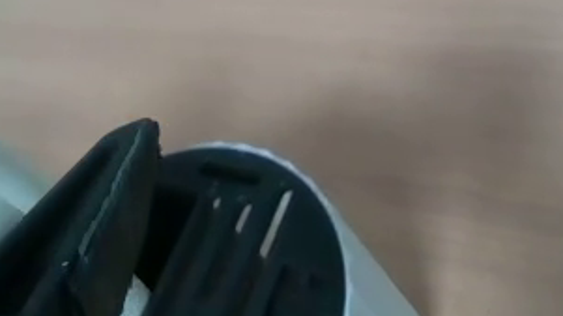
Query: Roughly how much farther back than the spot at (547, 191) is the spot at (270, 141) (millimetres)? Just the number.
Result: 114
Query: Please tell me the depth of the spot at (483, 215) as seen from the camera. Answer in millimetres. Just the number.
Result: 428
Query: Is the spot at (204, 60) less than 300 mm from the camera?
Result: no
